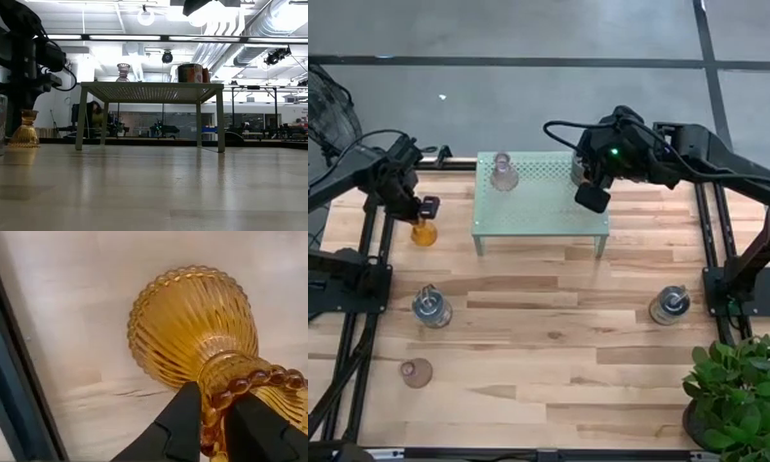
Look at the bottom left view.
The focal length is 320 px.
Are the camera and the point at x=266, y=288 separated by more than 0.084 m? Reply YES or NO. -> YES
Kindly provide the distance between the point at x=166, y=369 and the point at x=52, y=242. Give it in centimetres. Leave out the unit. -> 8.3
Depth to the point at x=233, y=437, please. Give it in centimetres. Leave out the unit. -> 8.7
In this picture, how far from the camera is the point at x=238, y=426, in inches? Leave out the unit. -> 3.2
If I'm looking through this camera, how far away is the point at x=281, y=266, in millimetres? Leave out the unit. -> 163
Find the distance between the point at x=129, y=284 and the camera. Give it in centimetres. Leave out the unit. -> 16.4
